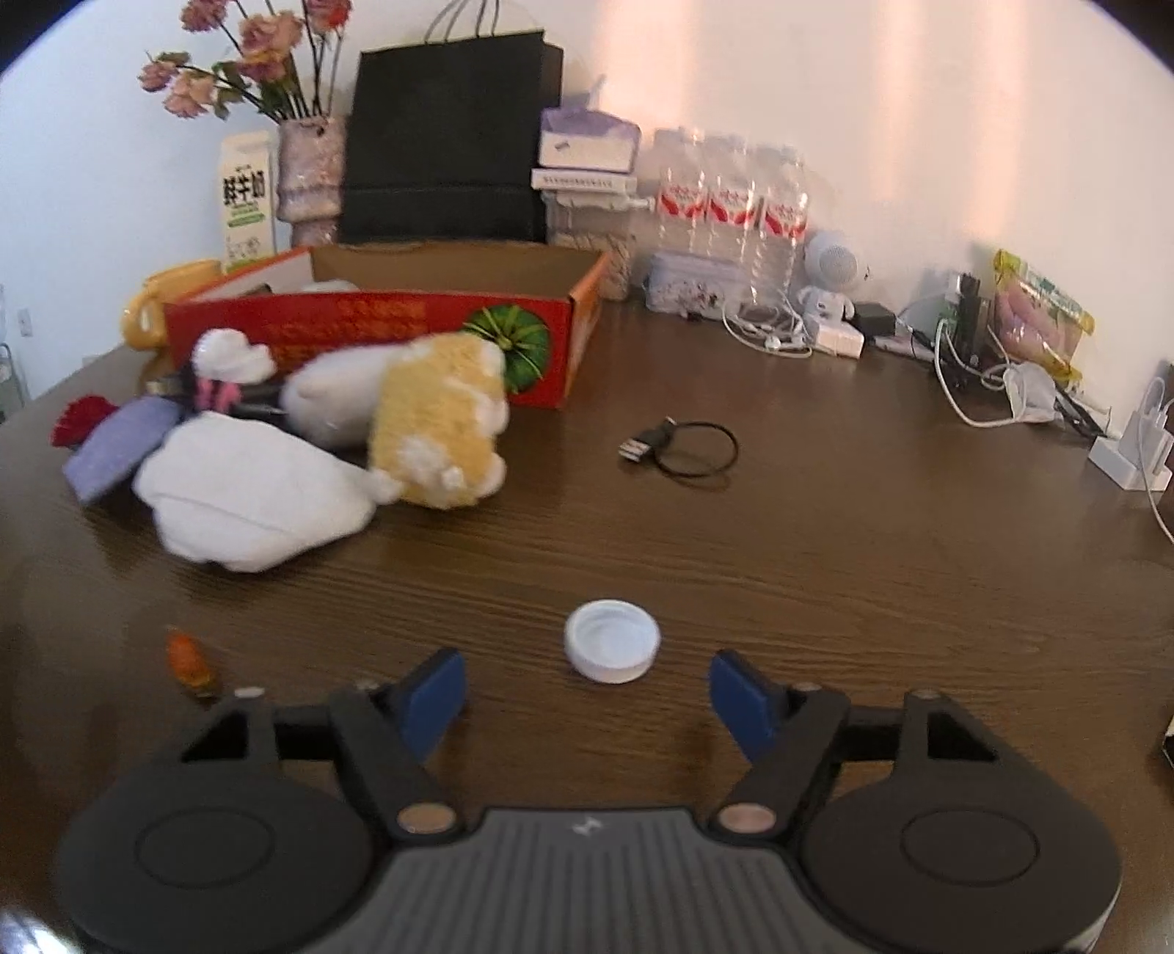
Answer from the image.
Question: If air were blown at the white cloth located at (238, 494) from the outside inward toward the photo's middle, which way would the white cloth located at (238, 494) be pushed, left or right?
Answer: right

Question: Is it a mistake to think the white bottle cap located at (613, 641) is smaller in real life than the white-and-yellow plush toy located at (442, 412)?
Answer: no

Question: In standard image coordinates, where y grows downward, which of the white-and-yellow plush toy located at (442, 412) or the white bottle cap located at (613, 641) has the smaller y value?
Answer: the white-and-yellow plush toy

Question: If only the left half of the picture were blacked out, would the purple cloth located at (136, 428) be mostly blacked out too?
Answer: yes

